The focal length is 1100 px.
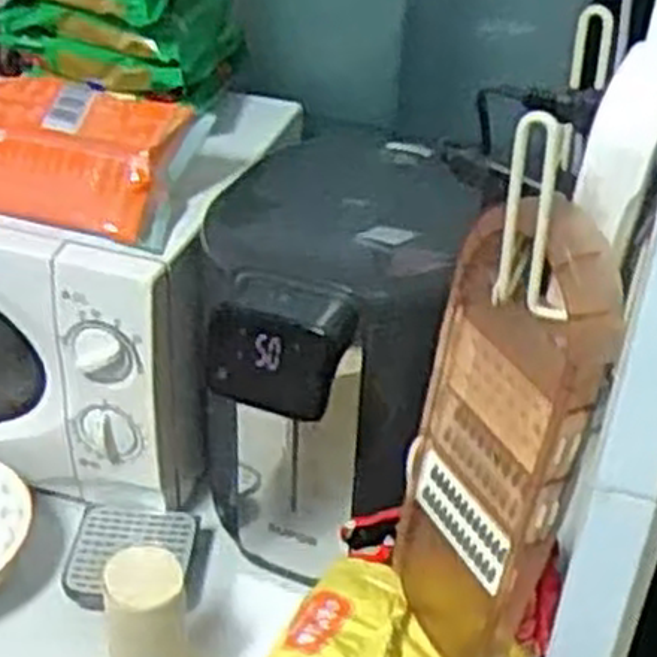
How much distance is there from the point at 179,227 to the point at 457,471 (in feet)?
1.098

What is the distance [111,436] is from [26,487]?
0.335 feet

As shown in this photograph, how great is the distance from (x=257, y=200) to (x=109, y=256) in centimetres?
12.8

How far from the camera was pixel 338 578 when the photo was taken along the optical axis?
704 millimetres

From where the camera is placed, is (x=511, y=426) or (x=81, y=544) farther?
(x=81, y=544)

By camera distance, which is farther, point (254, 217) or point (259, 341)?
point (254, 217)

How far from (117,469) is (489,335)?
1.381ft

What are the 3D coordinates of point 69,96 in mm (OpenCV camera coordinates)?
(-203, -182, 868)

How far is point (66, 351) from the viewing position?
2.703ft

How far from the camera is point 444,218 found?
2.717 ft

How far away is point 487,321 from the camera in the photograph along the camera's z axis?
57.4cm

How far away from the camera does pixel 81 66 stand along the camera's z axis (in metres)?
0.944

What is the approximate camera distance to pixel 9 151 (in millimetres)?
848

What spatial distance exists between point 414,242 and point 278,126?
0.241m

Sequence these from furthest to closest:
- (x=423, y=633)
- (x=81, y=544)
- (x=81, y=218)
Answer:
(x=81, y=544) > (x=81, y=218) > (x=423, y=633)

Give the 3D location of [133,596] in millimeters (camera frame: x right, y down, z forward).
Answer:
(-128, 176, 710)

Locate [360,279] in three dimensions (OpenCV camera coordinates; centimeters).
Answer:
(2.1, -3.2, 73.8)

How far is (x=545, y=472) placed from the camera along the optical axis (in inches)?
21.15

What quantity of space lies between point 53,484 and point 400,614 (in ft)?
1.251

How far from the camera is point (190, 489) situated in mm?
971

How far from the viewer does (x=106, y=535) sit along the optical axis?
0.901 meters

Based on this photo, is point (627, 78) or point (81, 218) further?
point (81, 218)

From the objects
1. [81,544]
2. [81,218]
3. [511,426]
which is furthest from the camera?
[81,544]
